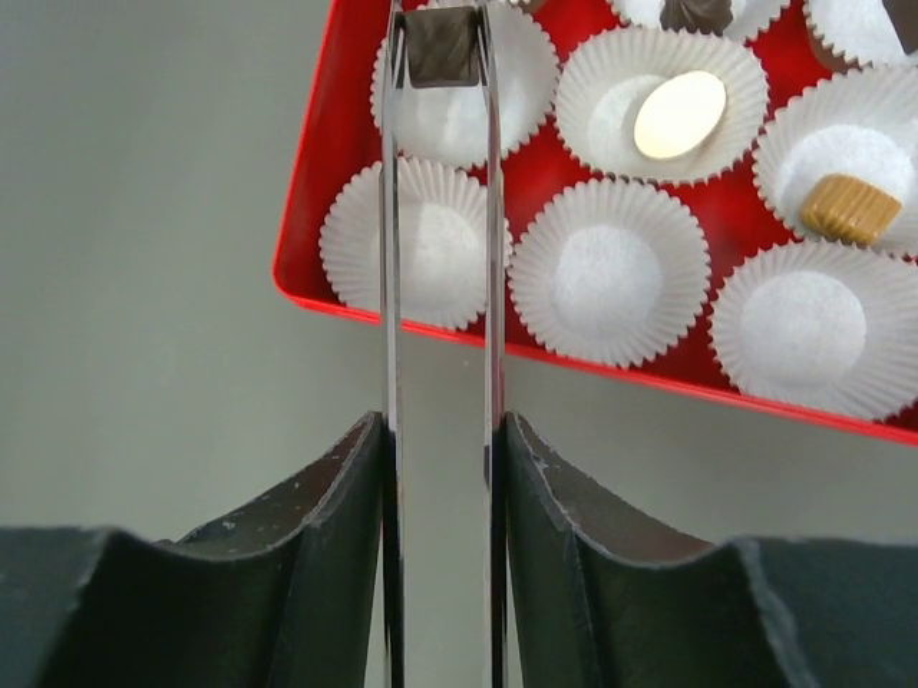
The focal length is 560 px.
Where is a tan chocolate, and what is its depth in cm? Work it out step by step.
Pixel: (849, 207)
Opposite edges: (812, 190), (883, 230)
Apparent span = sqrt((883 - 812)^2 + (230 - 190)^2) = 81 px
Actual span ≈ 2.7 cm
Distance = focal length * actual span / apparent span = 560 * 2.7 / 81 = 18.7 cm
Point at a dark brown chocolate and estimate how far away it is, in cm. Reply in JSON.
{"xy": [441, 55], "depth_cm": 15.7}
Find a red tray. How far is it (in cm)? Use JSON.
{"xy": [309, 215], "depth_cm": 22.2}
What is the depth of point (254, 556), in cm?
4.9
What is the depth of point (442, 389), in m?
0.257
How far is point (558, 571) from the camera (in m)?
0.071
